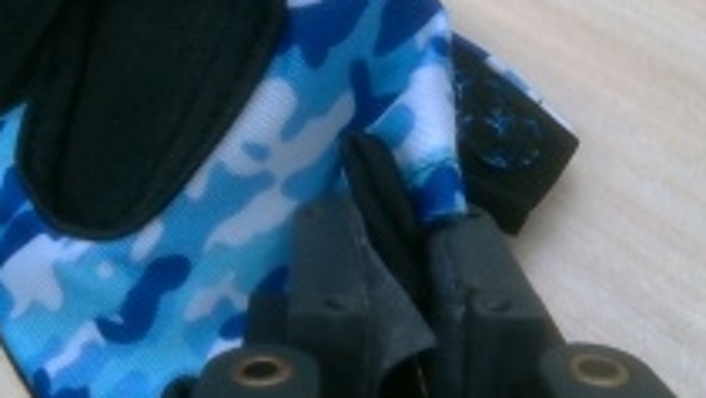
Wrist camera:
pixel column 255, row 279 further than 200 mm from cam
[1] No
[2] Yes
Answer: 1
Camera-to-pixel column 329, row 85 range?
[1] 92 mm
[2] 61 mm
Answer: 1
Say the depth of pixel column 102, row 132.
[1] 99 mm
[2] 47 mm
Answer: 1
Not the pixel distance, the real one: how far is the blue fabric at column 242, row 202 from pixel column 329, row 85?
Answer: 19 mm.
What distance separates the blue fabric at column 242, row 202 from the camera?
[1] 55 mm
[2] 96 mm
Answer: 2
